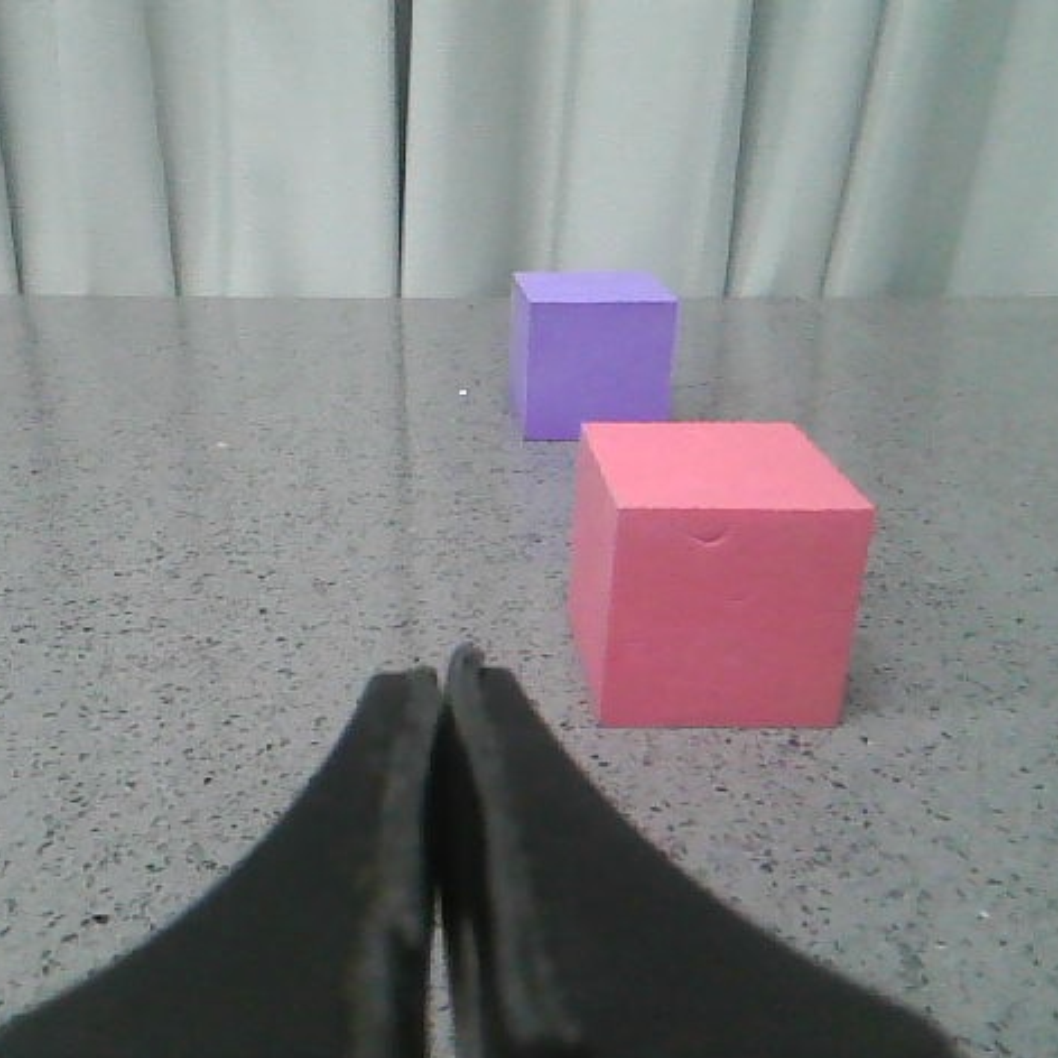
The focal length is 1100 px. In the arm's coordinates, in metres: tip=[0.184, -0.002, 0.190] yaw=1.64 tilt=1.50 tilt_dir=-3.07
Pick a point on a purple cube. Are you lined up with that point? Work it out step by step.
Purple cube: pixel (595, 335)
Going straight down, the gripper lands: below the image
Offset right in the image ~ 0.070 m
Offset up in the image ~ 0.340 m
Image right, in the arm's axes = (cos(yaw), sin(yaw)) = (cos(1.64), sin(1.64)) = (-0.069, 0.998)
Image up, in the arm's axes = (-sin(yaw), cos(yaw)) = (-0.998, -0.069)
Move = offset right * image right + offset up * image up = 0.070 * (-0.069, 0.998) + 0.340 * (-0.998, -0.069) = (-0.344, 0.046) m
New position = tip + move = (0.184, -0.002) + (-0.344, 0.046) = (-0.160, 0.044) m
Distance to move = sqrt((-0.344)**2 + 0.046**2) = 0.347 m
Lined up (within 0.02 m)? 0.347 >= 0.02, so no
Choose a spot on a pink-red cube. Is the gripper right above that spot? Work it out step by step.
Pink-red cube: pixel (718, 532)
Going straight down, the gripper lands: below the image
Offset right in the image ~ 0.068 m
Offset up in the image ~ 0.136 m
Image right, in the arm's axes = (cos(yaw), sin(yaw)) = (cos(1.64), sin(1.64)) = (-0.069, 0.998)
Image up, in the arm's axes = (-sin(yaw), cos(yaw)) = (-0.998, -0.069)
Move = offset right * image right + offset up * image up = 0.068 * (-0.069, 0.998) + 0.136 * (-0.998, -0.069) = (-0.140, 0.058) m
New position = tip + move = (0.184, -0.002) + (-0.140, 0.058) = (0.044, 0.056) m
Distance to move = sqrt((-0.140)**2 + 0.058**2) = 0.152 m
Lined up (within 0.02 m)? 0.152 >= 0.02, so no
